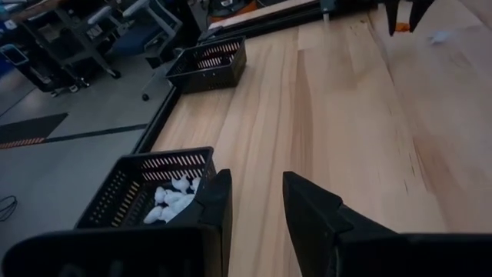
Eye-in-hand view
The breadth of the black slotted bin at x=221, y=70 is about 162 mm.
